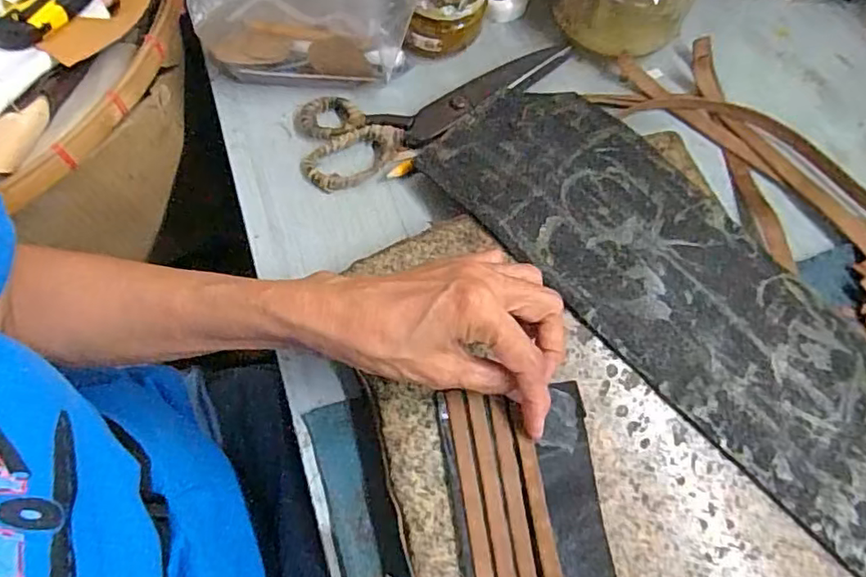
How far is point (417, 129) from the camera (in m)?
0.44
